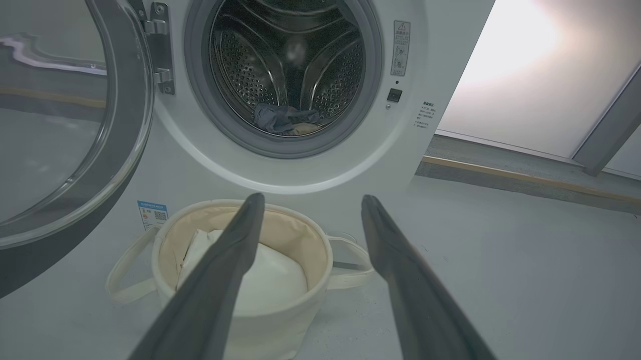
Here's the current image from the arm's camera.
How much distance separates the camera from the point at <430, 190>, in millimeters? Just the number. 1153
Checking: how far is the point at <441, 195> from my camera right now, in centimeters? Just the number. 113.3
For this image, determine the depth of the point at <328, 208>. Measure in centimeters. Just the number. 56.5
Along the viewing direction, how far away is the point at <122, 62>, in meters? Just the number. 0.296
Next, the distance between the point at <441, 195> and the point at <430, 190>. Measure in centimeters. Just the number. 5.2
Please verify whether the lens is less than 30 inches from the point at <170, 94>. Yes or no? Yes
